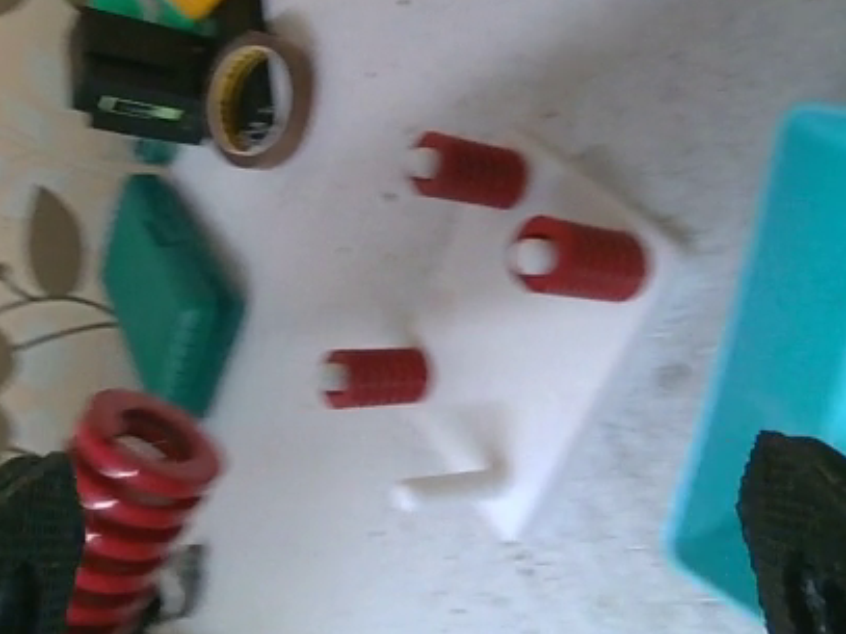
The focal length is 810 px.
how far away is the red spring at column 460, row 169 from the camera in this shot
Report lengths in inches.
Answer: 14.2
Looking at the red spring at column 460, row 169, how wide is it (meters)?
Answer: 0.027
